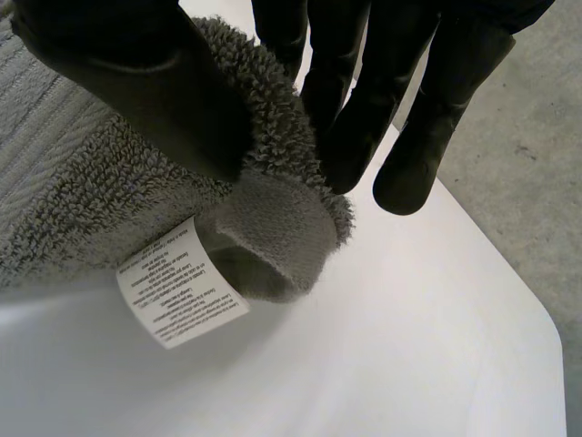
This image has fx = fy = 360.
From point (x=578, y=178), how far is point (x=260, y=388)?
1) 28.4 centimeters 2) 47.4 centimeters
2
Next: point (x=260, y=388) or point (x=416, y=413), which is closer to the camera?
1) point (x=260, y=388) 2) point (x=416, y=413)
1
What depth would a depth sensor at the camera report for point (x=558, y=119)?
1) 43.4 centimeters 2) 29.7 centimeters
1
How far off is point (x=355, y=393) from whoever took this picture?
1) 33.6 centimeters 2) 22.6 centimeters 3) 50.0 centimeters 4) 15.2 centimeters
2
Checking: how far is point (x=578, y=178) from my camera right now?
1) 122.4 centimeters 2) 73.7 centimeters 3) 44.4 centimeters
3
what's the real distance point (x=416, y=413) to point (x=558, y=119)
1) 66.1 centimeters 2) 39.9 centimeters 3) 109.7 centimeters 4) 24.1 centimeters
2
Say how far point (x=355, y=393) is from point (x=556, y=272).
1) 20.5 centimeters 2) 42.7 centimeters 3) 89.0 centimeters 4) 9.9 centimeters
2
